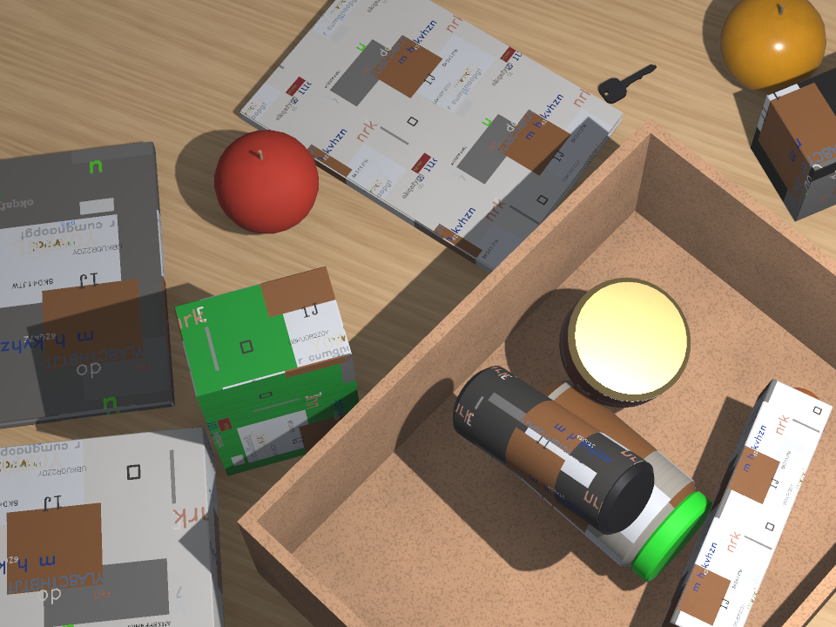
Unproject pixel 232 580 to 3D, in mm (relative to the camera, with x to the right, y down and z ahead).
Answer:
(-128, 185, 1181)

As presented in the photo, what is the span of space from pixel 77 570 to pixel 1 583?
51 mm

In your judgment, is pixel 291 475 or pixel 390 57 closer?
pixel 291 475

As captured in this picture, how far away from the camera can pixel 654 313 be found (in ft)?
3.76

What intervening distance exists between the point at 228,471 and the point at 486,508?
184 mm

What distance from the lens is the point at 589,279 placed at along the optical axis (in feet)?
4.15

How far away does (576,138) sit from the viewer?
4.277 feet

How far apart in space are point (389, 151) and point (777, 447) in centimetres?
38.4

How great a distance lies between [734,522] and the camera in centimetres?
109.0

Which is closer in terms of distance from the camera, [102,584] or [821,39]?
[102,584]

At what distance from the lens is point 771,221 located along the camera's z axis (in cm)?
114.9

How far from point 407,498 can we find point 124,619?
0.22 m

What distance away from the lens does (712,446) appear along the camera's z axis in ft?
3.97

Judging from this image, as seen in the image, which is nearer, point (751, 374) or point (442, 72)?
point (751, 374)

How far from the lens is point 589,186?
1164mm

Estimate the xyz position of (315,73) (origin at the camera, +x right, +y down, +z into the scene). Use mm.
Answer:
(-80, -188, 1333)

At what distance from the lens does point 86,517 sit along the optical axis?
1138 millimetres

